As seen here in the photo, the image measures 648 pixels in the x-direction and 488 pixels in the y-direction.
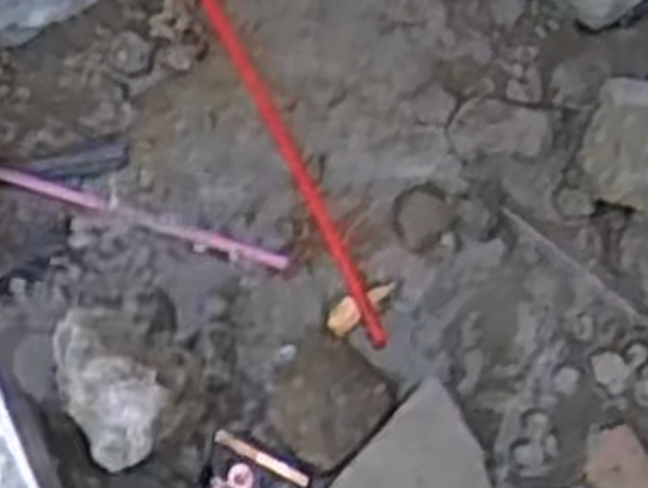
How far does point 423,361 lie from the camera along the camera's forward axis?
0.730m

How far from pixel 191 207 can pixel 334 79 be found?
109mm

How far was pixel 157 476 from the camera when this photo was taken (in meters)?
0.717

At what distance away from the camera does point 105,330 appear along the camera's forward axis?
0.700 meters

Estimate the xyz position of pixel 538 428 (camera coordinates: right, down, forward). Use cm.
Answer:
(11.1, 9.5, 70.9)

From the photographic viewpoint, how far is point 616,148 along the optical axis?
2.378 feet

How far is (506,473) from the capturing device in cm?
70.3

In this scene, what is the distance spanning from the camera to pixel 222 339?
2.442 feet

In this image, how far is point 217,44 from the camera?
2.646ft

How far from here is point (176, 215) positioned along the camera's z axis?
771 mm

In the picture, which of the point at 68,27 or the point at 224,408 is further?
the point at 68,27

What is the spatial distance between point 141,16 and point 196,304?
182 mm

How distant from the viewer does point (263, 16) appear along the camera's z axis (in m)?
0.803

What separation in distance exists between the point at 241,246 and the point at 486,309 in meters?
0.140

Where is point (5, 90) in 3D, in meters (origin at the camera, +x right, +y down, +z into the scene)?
(-0.186, -0.090, 0.804)

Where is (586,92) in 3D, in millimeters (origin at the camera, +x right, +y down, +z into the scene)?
(147, -85, 770)

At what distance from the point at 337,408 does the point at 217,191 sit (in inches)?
5.91

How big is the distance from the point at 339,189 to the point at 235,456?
0.522 feet

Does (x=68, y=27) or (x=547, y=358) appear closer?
(x=547, y=358)

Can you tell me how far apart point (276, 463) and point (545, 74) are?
26.8cm
